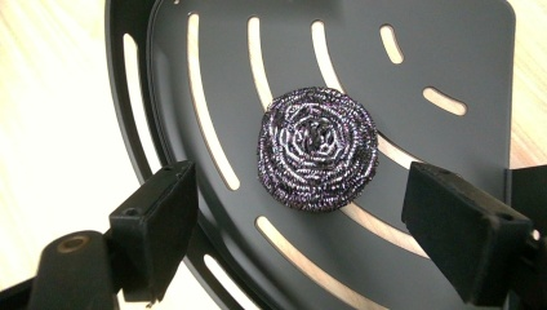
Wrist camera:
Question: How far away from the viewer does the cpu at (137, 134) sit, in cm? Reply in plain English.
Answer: I don't see the cpu anywhere in the frame.

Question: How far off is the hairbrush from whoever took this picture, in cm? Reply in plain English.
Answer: I don't see any hairbrush in this image.

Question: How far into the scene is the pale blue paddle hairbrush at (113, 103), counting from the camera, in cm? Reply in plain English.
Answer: No pale blue paddle hairbrush in view, so I can't say.

Question: Point to the round steel-wool scourer.
Answer: (318, 147)

Question: What distance is the spot at (325, 38) from the camera at, in cm? Reply in plain English.
Answer: The camera is 16.8 cm from the spot at (325, 38).

Question: please estimate depth for the tray at (445, 44)
Report lengths in cm. Reply in plain English.
Answer: Approximately 15.8 cm.

Question: Which is more close to camera, the spot at (305, 190) or the spot at (238, 17)? Reply in plain English.
Answer: That's the spot at (305, 190).

